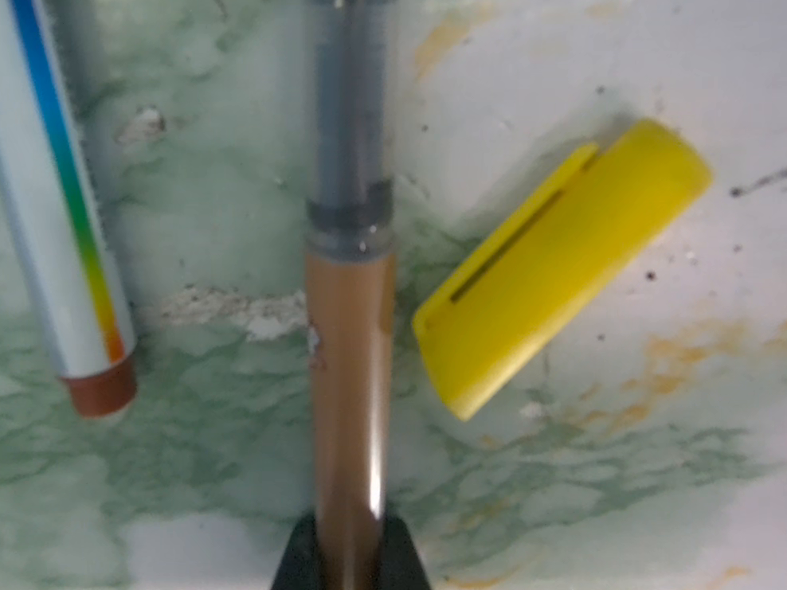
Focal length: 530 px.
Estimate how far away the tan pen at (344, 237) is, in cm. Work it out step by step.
Real span ~ 1.1 cm
Endpoints: (307, 237), (392, 237)
Apparent span = 392 - 307 = 85 px
Distance from the camera = focal length * real span / apparent span = 530 * 1.1 / 85 = 6.9 cm
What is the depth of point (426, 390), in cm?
8.4
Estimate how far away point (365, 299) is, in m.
0.068
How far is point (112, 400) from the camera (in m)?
0.074
